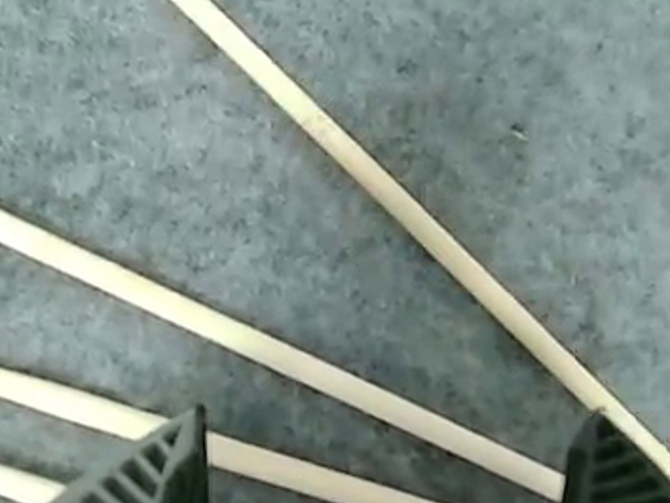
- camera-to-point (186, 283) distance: 0.155 m
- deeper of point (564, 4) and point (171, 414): point (564, 4)
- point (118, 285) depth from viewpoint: 0.151 m
